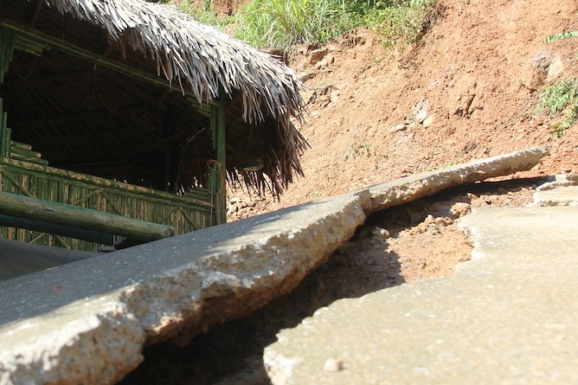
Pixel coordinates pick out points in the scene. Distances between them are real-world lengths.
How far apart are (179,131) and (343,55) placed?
6.74 m

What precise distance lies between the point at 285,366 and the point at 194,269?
36 cm

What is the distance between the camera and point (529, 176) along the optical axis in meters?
4.78

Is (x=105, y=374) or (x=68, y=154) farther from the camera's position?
(x=68, y=154)

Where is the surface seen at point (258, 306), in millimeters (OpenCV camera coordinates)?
(-90, 319, 2374)

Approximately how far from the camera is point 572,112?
36.9ft

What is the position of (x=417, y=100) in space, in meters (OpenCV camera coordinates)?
(1.90, -1.40, 13.12)

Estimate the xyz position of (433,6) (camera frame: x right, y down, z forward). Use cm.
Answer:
(225, -296, 1372)

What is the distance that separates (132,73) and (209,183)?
55.2 inches

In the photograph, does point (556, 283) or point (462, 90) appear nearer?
point (556, 283)

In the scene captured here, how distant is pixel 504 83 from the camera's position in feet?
40.3

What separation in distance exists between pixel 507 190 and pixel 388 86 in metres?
9.54

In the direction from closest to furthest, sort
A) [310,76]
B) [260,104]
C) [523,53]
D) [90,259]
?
[90,259] < [260,104] < [523,53] < [310,76]

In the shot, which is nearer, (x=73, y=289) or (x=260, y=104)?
(x=73, y=289)

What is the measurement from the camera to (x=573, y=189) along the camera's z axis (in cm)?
448

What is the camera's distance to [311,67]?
48.4 ft

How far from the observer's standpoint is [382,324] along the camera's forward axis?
87.4 inches

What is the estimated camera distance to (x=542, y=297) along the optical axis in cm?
242

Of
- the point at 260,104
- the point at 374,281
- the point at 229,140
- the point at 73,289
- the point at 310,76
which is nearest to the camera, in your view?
the point at 73,289

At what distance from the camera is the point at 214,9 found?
18733 mm

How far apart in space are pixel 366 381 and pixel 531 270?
100 cm

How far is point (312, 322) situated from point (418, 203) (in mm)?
1710

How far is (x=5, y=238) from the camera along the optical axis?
519 cm
